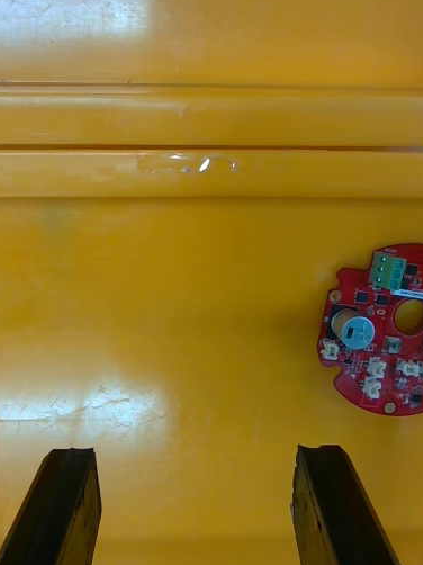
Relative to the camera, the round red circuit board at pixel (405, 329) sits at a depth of 233 millimeters.
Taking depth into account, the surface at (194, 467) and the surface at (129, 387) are 66 millimeters apart.
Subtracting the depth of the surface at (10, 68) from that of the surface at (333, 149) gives -39 millimeters.
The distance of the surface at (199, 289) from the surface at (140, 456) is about 110 millimeters.
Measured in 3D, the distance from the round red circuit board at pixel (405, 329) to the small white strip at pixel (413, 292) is 21 millimeters.
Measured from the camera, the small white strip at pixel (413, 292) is 226 millimeters away.
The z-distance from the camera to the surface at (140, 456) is 262 millimeters.
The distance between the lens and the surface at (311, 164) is 140 millimeters.
